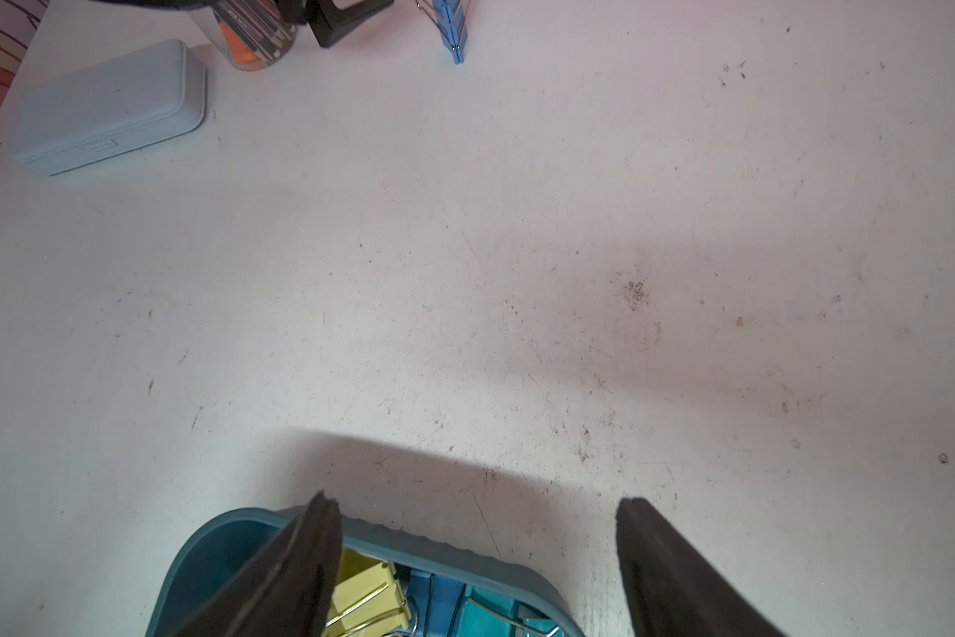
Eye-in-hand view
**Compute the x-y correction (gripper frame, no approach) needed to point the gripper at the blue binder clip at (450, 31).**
left: 3.4 centimeters / up: 15.5 centimeters

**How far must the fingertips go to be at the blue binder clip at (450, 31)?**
36.1 centimeters

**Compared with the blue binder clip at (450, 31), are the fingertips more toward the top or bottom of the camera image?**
bottom

